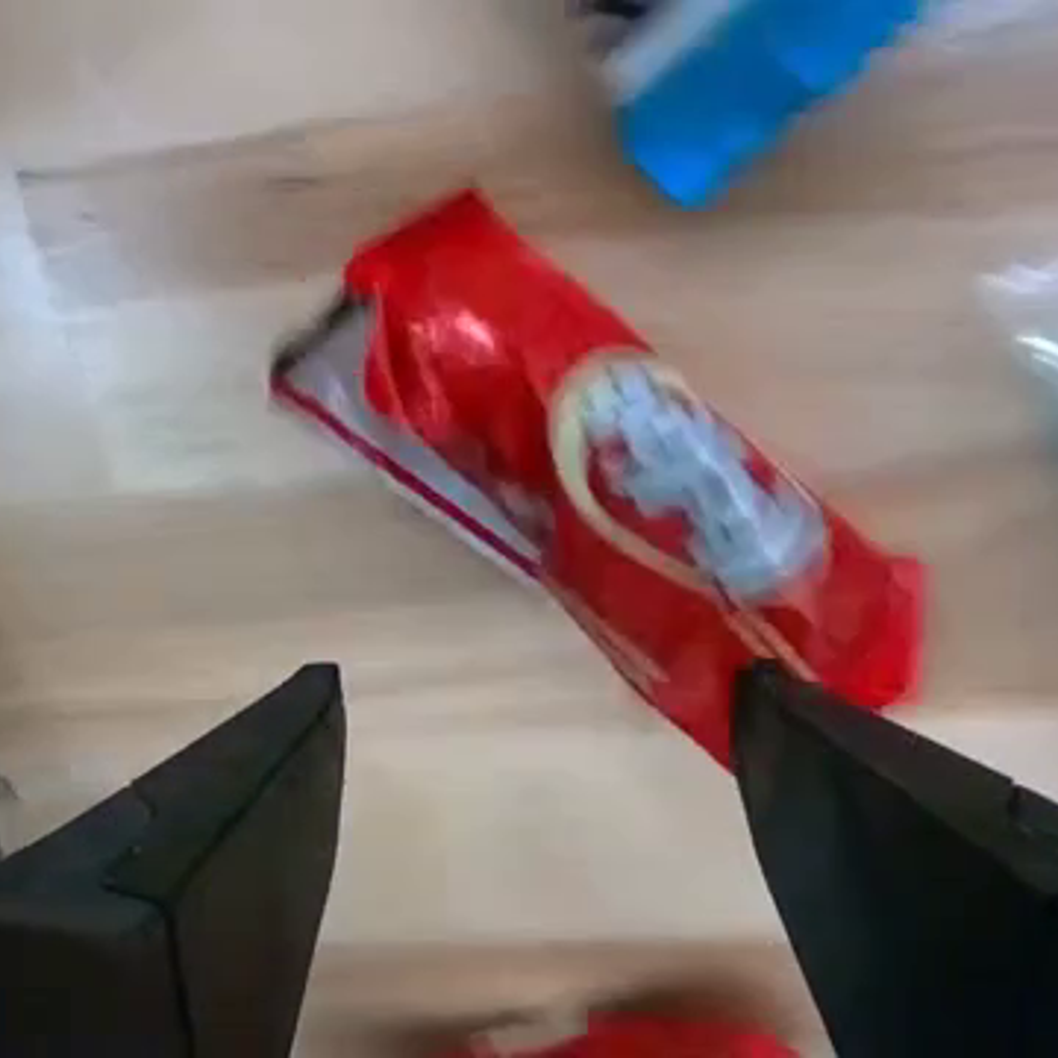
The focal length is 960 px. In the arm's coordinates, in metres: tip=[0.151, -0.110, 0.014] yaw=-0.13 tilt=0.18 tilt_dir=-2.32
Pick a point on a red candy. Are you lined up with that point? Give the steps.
Red candy: pixel (609, 483)
Spot straight below the gripper: (547, 577)
Offset right in the picture ≈ 0.007 m
Offset up in the picture ≈ 0.024 m
Picture right, in the arm's axes = (cos(yaw), sin(yaw)) = (cos(-0.13), sin(-0.13)) = (0.992, -0.130)
Picture up, in the arm's axes = (-sin(yaw), cos(yaw)) = (0.130, 0.992)
Move = offset right × picture right + offset up × picture up = 0.007 × (0.992, -0.130) + 0.024 × (0.130, 0.992) = (0.010, 0.023) m
Goal = tip + move = (0.151, -0.110) + (0.010, 0.023) = (0.161, -0.087) m
Distance to move = √(0.010² + 0.023²) = 0.025 m
Lined up (within 0.02 m)? 0.025 ≥ 0.02, so no
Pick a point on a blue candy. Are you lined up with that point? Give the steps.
Blue candy: pixel (771, 60)
Spot straight below the gripper: (547, 577)
Offset right in the picture ≈ 0.020 m
Offset up in the picture ≈ 0.065 m
Picture right, in the arm's axes = (cos(yaw), sin(yaw)) = (cos(-0.13), sin(-0.13)) = (0.992, -0.130)
Picture up, in the arm's axes = (-sin(yaw), cos(yaw)) = (0.130, 0.992)
Move = offset right × picture right + offset up × picture up = 0.020 × (0.992, -0.130) + 0.065 × (0.130, 0.992) = (0.028, 0.062) m
Goal = tip + move = (0.151, -0.110) + (0.028, 0.062) = (0.179, -0.048) m
Distance to move = √(0.028² + 0.062²) = 0.068 m
Lined up (within 0.02 m)? 0.068 ≥ 0.02, so no
